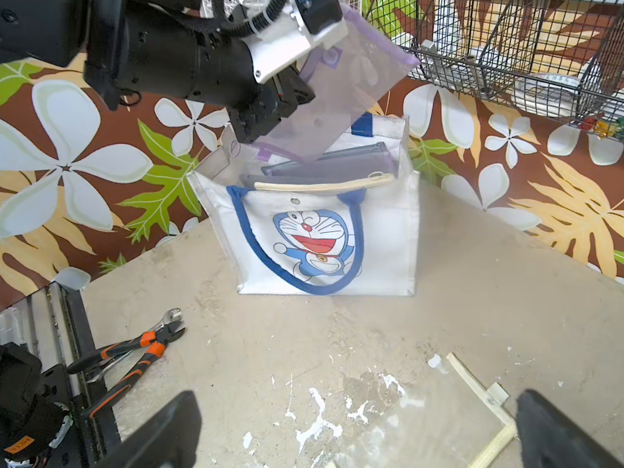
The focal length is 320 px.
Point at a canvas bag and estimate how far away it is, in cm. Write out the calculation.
Pixel: (359, 260)
Opposite edges: (202, 204), (418, 206)
Size in pixels = √((418 - 202)² + (206 - 204)²) = 216 px
True size ≈ 30.3 cm
Distance = focal length × true size / size in pixels = 320 × 30.3 / 216 = 44.9 cm
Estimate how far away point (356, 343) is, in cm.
50.0
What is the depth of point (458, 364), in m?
0.464
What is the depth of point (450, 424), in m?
0.414
